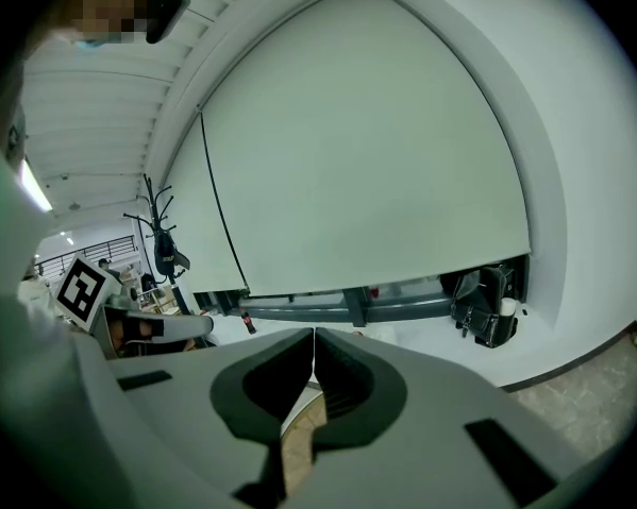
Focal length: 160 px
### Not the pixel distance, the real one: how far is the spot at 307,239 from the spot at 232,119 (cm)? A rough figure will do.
106 centimeters

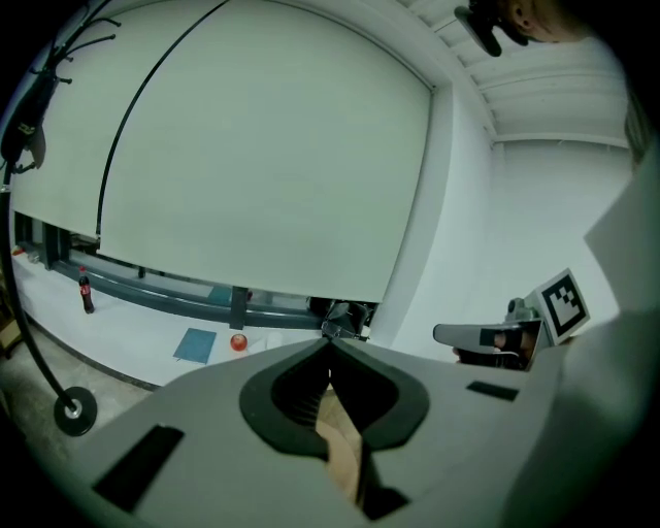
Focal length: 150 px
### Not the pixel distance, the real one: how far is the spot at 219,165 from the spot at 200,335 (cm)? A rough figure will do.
80 centimeters

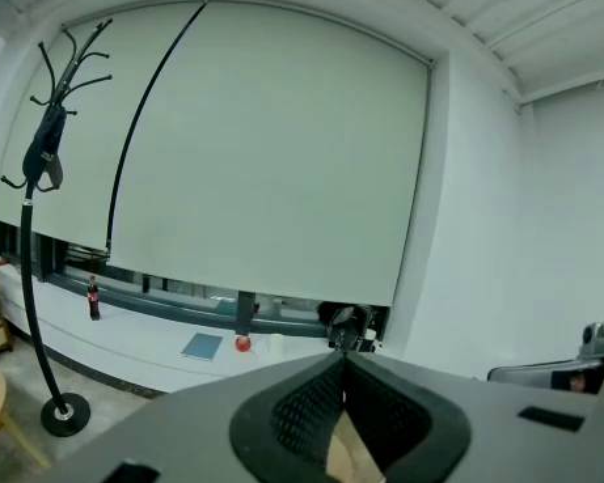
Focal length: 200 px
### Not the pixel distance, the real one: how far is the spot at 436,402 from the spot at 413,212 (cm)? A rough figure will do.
129 centimeters

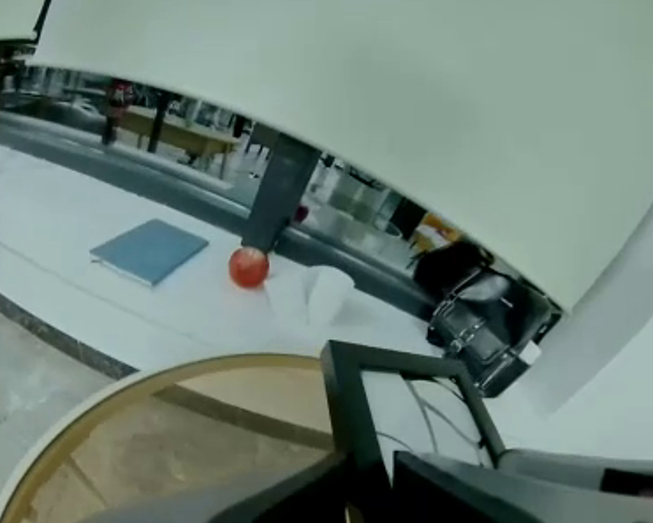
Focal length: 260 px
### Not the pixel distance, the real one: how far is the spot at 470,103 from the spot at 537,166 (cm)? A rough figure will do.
21 centimeters

